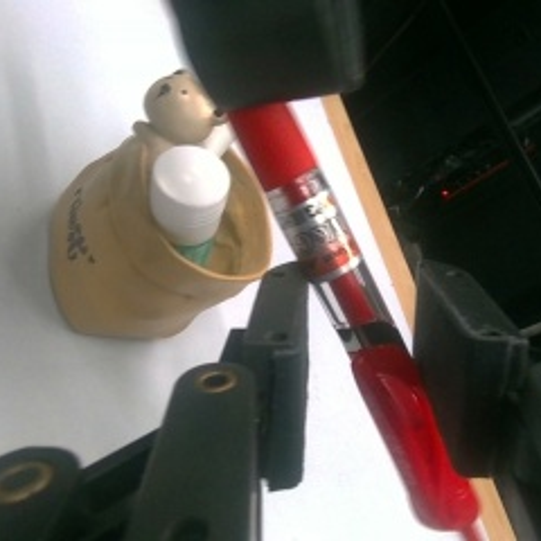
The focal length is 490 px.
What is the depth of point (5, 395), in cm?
18.0
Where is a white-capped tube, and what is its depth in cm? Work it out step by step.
Location: (188, 192)
Edge pixels: (189, 145), (189, 246)
Size in the image = 246 − 145 = 101 px
True size ≈ 3.5 cm
Distance from the camera = focal length × true size ÷ size in the image = 490 × 3.5 ÷ 101 = 17.0 cm
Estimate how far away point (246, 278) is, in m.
0.19
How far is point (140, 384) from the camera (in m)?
0.23
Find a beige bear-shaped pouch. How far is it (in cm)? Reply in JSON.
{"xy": [127, 271], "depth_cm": 18.5}
